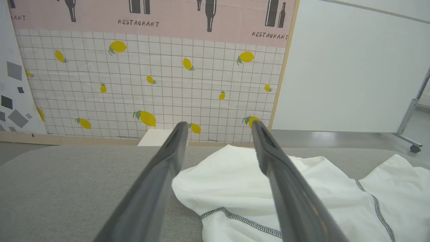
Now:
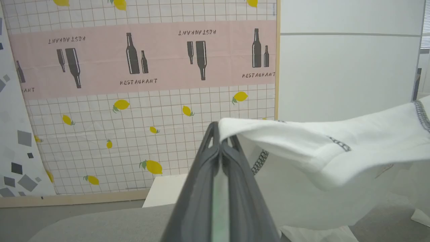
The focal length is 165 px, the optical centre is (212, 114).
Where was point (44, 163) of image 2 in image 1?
[35, 100]
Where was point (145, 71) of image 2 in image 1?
[147, 11]
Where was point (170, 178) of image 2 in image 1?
[162, 132]
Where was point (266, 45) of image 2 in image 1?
[284, 2]
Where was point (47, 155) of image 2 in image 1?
[38, 92]
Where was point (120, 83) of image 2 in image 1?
[118, 22]
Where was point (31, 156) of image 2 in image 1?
[22, 91]
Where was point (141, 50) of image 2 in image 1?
out of view
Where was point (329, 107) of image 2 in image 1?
[334, 86]
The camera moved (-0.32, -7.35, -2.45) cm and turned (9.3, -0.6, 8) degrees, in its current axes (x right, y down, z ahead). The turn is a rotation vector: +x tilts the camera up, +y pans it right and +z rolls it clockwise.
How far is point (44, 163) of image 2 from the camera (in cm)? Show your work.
Match in image 1: (35, 100)
Lens distortion: too large to triangulate
Estimated depth ≈ 83.6 cm
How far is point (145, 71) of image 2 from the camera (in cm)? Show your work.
Match in image 1: (147, 11)
Lens distortion: small
With the camera's turn undone = (147, 11) rotated by (-9.3, 0.6, -8) degrees = (143, 54)
Shift in y = 54 − 71 = -17 px
Pixels from centre = 54 − 114 = -60 px
Depth = (focal length × move down − pixels from centre × move ahead) ÷ shift = (165 × (-7.35) − (-60) × (-2.45)) ÷ (-17) = (-1212.75 − 147) ÷ (-17) = -1359.75 ÷ (-17) = 80.0 cm
